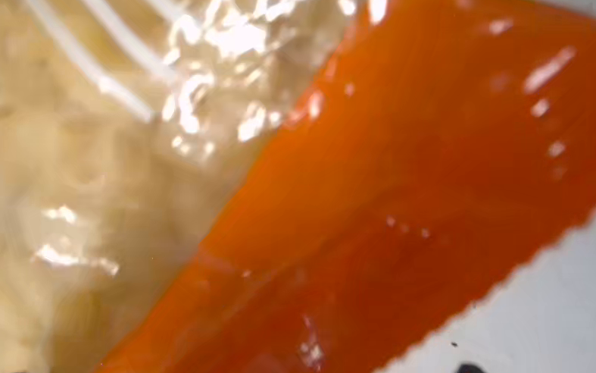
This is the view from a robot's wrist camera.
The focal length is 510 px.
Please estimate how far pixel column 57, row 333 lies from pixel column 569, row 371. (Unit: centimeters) Close to 17.0 cm.
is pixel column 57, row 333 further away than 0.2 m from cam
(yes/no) no
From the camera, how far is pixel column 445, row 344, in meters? Somewhere near 0.232 m.
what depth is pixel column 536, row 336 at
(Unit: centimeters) Close to 20.3 cm.
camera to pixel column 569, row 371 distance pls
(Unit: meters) Around 0.195 m.
